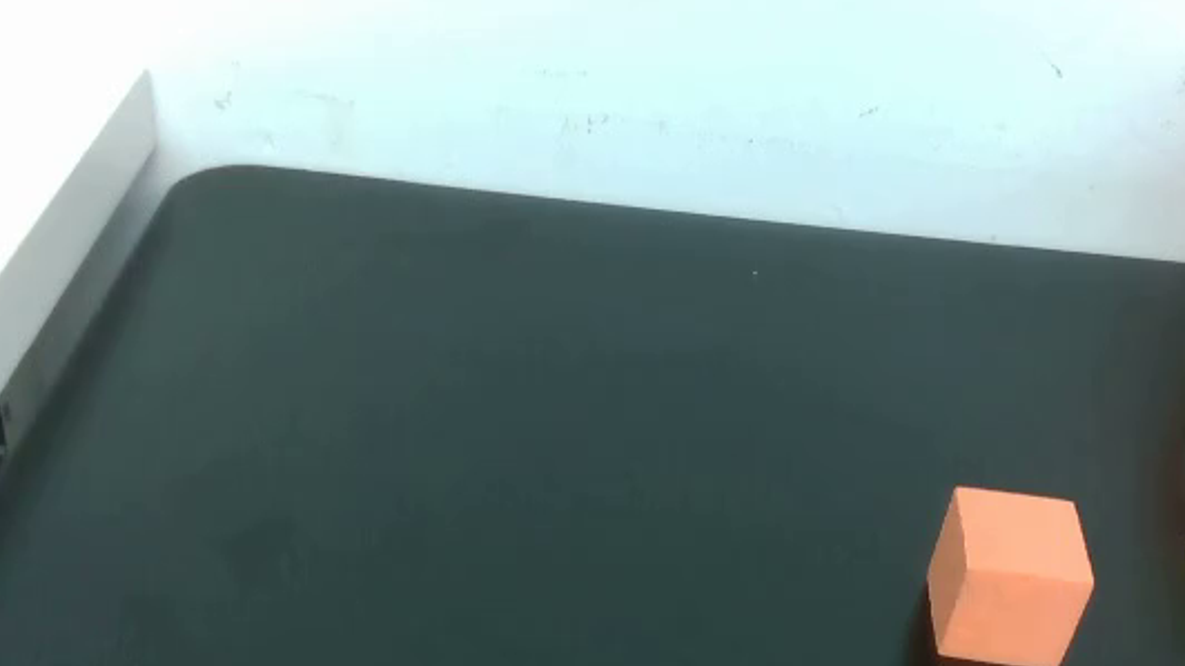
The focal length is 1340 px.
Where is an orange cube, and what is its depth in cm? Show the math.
Pixel: (1007, 578)
Opposite edges: (1000, 662), (1021, 496)
Span in the image = √((1021 − 1000)² + (662 − 496)²) = 167 px
Real span ≈ 5.0 cm
Depth = focal length × real span ÷ span in the image = 1340 × 5.0 ÷ 167 = 40.1 cm
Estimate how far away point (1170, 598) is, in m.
0.438
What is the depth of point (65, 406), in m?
0.459
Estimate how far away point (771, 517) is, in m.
0.450
